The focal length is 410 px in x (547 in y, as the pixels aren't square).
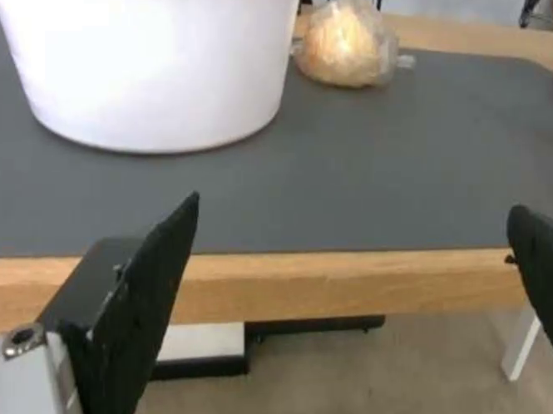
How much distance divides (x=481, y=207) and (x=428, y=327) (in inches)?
45.21

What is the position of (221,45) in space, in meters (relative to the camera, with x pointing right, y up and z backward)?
(-0.033, 0.075, -0.258)

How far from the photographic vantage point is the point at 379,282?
0.745ft

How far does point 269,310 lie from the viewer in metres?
0.229

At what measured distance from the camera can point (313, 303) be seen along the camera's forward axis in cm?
22.8

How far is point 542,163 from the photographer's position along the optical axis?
318 mm

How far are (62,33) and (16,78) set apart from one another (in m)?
0.162

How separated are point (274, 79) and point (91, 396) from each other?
0.251 metres

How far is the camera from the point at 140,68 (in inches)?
9.91

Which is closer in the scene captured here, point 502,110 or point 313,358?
point 502,110

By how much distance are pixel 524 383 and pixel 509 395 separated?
7.5 centimetres

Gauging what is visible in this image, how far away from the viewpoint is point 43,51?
0.260 meters

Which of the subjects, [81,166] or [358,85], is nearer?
[81,166]

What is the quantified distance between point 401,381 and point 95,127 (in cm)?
109.3

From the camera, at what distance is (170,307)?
0.382 ft

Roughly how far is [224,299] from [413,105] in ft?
0.870

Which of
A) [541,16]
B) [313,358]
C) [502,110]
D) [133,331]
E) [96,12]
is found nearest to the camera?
[133,331]

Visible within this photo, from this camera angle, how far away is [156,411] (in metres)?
1.079

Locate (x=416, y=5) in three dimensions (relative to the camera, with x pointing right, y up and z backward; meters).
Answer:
(1.042, 1.126, -2.930)

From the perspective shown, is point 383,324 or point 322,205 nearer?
point 322,205

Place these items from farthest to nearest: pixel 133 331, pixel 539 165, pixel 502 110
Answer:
pixel 502 110 → pixel 539 165 → pixel 133 331

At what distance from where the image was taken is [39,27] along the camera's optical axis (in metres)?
0.251

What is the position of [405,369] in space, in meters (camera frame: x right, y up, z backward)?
(0.393, -0.371, -1.187)
